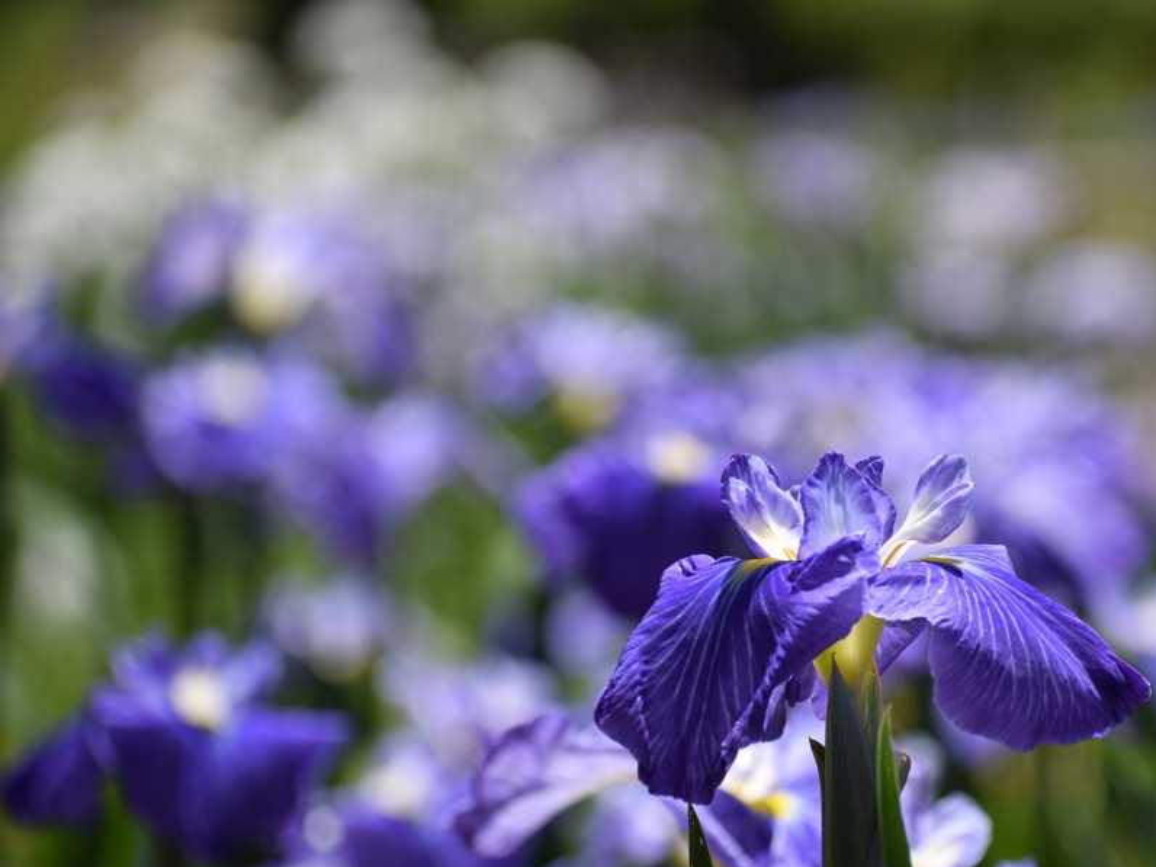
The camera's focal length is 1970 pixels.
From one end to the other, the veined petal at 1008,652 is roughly 7.3 cm.
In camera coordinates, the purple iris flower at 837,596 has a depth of 50.6 cm.
